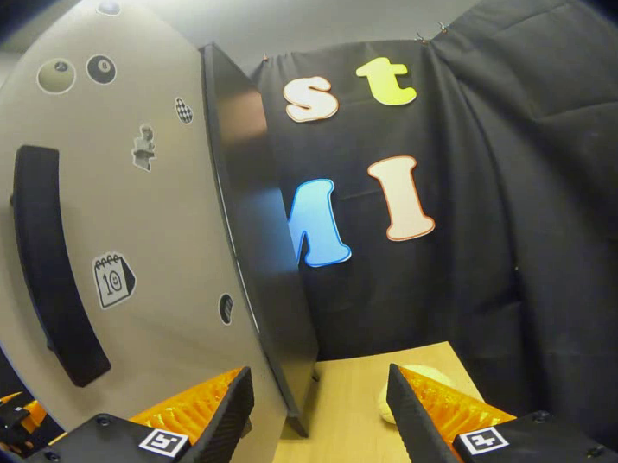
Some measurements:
Question: Find the depth of the spot at pixel (277,86). Roughly is fine.
Answer: 92 cm

Question: Find the depth of the spot at pixel (414,137). Roughly is fine.
Answer: 81 cm

Question: Find the depth of the spot at pixel (180,298). Roughly is fine.
Answer: 25 cm

Question: Find the depth of the spot at pixel (474,417). Roughly is fine.
Answer: 7 cm

Question: Find the depth of the spot at pixel (165,218). Roughly is fine.
Answer: 25 cm

Question: Find the depth of the spot at pixel (387,309). Roughly is fine.
Answer: 80 cm

